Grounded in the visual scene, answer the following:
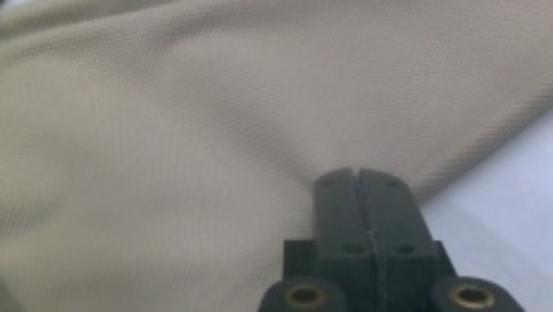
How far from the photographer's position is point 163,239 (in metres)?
0.120

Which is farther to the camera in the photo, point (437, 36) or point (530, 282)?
point (437, 36)

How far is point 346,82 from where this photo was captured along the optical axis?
0.427 feet

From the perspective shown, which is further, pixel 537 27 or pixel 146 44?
pixel 146 44

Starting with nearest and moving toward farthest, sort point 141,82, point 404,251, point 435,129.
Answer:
point 404,251 → point 435,129 → point 141,82

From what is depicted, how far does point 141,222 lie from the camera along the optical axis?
0.123 m

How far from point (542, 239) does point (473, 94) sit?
36mm

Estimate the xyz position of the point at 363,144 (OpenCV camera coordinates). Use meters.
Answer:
(0.021, -0.003, 0.121)

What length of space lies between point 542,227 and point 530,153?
0.052 ft

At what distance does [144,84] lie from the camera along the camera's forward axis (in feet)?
0.477

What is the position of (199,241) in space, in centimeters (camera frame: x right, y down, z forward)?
(-1.7, 2.0, 11.8)

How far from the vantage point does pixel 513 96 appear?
10.9 cm

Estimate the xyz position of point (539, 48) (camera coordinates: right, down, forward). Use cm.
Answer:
(5.9, -2.4, 11.3)

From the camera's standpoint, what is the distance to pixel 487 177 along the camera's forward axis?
103mm

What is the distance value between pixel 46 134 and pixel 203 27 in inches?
2.01

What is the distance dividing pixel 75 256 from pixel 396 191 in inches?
3.00

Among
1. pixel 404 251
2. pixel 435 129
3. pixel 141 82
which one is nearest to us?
pixel 404 251

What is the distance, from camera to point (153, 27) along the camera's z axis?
0.492 ft

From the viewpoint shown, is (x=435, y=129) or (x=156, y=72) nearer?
(x=435, y=129)

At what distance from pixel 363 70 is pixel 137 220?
0.066 m

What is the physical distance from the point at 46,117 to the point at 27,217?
30mm

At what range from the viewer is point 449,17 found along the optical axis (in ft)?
0.414

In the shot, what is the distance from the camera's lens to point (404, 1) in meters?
0.133
